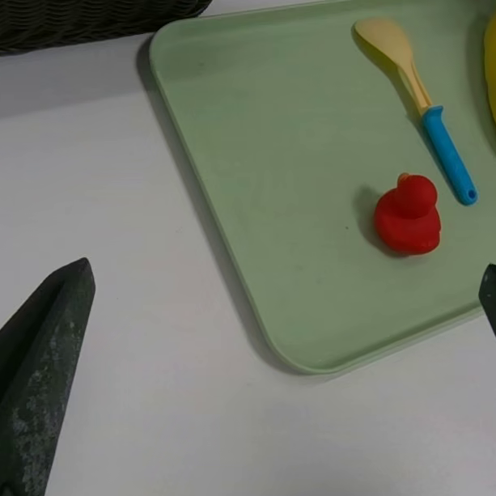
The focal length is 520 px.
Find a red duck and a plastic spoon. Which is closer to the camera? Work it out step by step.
Red duck: at (405, 209), depth: about 33.7 cm
Plastic spoon: at (380, 31), depth: about 41.7 cm
Comparison: 33.7 < 41.7
Closer: red duck
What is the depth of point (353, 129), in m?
0.386
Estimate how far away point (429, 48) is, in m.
0.434
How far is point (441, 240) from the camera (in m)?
0.371
